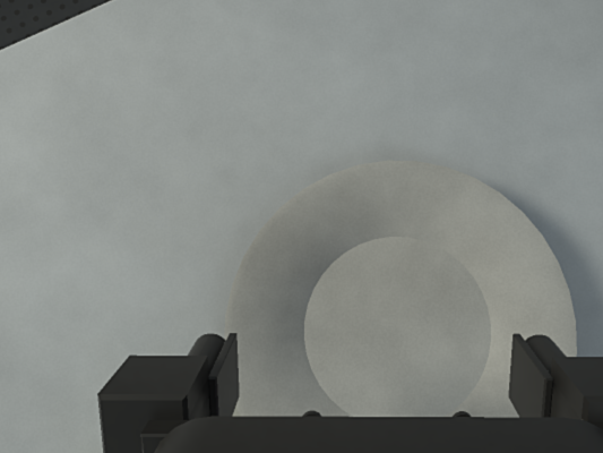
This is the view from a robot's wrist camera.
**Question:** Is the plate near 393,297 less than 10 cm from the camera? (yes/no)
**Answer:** no

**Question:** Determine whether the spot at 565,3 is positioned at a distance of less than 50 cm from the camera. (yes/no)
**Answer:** yes

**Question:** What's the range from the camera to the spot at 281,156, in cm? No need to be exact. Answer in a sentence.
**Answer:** The range from the camera to the spot at 281,156 is 24 cm.

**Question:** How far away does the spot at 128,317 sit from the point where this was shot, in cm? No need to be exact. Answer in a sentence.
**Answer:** The spot at 128,317 has a depth from the camera of 24 cm.

